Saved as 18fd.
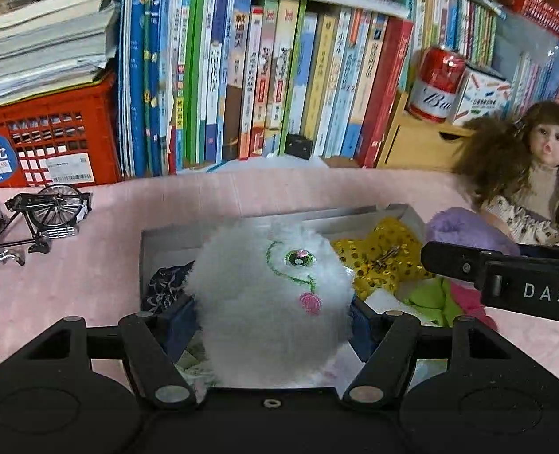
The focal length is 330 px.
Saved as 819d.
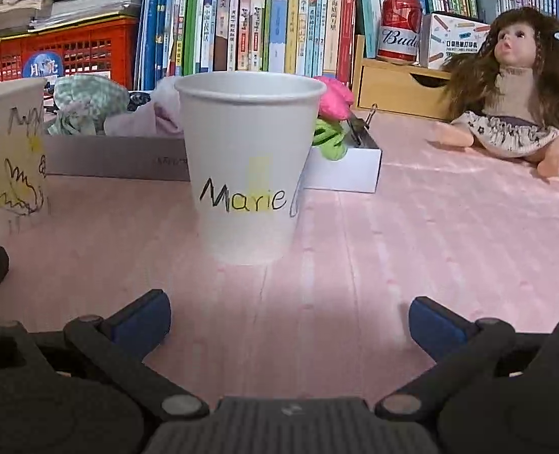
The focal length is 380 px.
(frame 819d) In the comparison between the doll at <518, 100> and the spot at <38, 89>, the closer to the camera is the spot at <38, 89>.
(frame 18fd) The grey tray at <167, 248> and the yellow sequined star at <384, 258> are 20.9 centimetres apart.
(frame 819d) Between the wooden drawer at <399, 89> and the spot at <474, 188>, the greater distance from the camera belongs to the wooden drawer at <399, 89>.
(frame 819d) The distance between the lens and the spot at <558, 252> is 22.0 centimetres.
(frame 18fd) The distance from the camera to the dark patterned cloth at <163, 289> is 24.8 centimetres.
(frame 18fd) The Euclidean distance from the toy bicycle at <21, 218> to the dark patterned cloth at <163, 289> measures 22.1 centimetres.
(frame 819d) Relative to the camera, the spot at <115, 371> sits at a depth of 6.7 centimetres.
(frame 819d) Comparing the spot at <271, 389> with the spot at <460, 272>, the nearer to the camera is the spot at <271, 389>.
